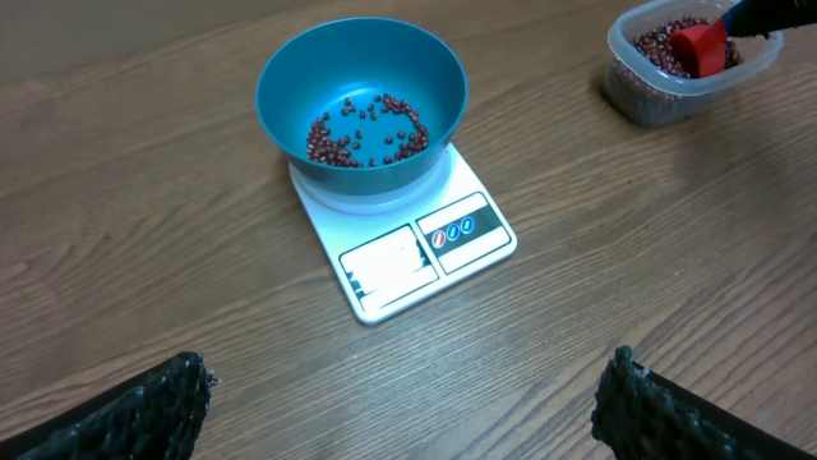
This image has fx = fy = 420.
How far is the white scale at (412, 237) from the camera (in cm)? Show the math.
Actual span ≈ 15.2 cm
Edges: (324, 248), (474, 174)
Span in the image = sqrt((474 - 324)^2 + (248 - 174)^2) = 167 px
Depth = focal length * actual span / span in the image = 420 * 15.2 / 167 = 38.2 cm
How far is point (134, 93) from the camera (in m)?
0.47
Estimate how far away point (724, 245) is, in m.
0.38
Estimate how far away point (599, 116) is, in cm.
45.2
